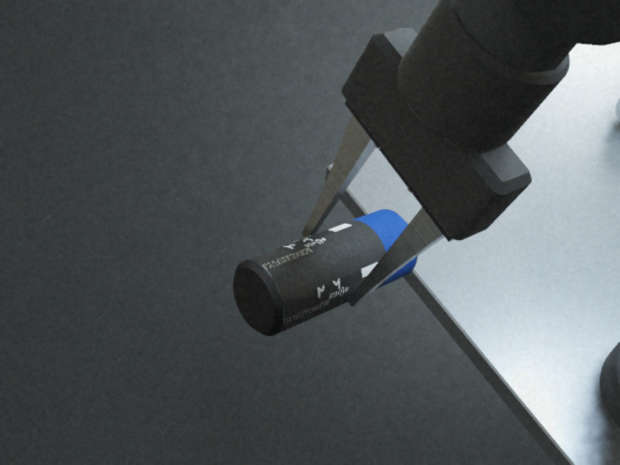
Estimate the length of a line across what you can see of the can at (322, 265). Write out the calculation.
Physical size ≈ 5.1 cm
Opposite edges: (311, 236), (337, 306)
Size in the image = sqrt((337 - 311)^2 + (306 - 236)^2) = 75 px
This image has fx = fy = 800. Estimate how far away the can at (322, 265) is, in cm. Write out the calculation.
Depth = focal length * physical size / size in the image = 800 * 5.1 / 75 = 54.4 cm
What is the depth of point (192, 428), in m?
1.41
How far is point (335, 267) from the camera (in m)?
0.54
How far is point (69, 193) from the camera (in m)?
1.68
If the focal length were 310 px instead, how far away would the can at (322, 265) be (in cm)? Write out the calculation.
Depth = focal length * physical size / size in the image = 310 * 5.1 / 75 = 21.1 cm
